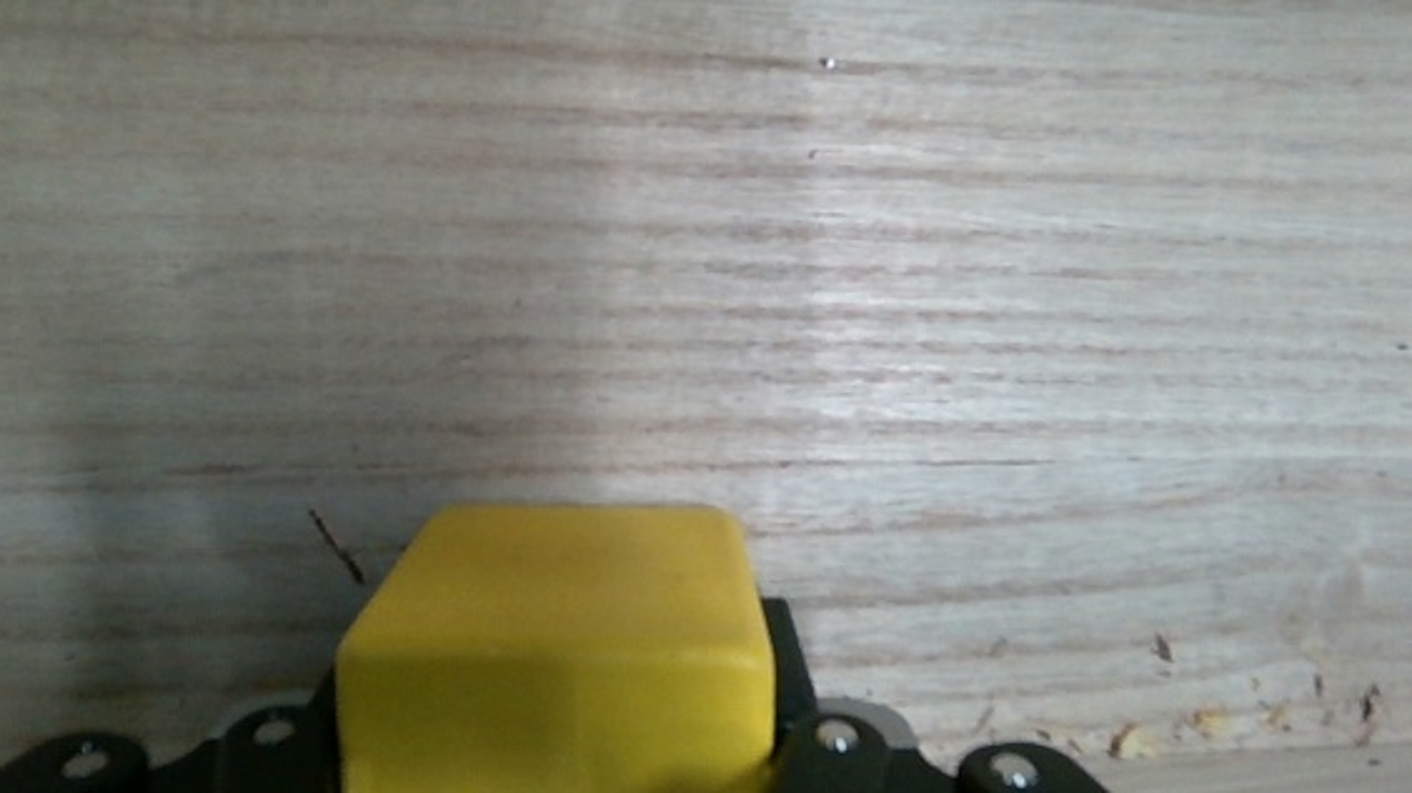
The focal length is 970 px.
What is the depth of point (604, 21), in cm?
14.7
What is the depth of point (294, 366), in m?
0.150
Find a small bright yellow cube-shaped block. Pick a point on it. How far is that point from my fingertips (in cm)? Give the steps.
Where the fingertips would meet: at (588, 651), depth ≈ 16.4 cm
Small bright yellow cube-shaped block: at (554, 676), depth ≈ 10.8 cm
Forward = object depth - fingertip depth = 10.8 - 16.4 = -5.6 cm
Right of the fingertips ≈ 0.0 cm
Down from the fingertips ≈ -1.8 cm
Distance = sqrt(forward^2 + right^2 + down^2) = sqrt((-5.6)^2 + 0.0^2 + (-1.8)^2) = 5.9 cm
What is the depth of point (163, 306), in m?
0.147
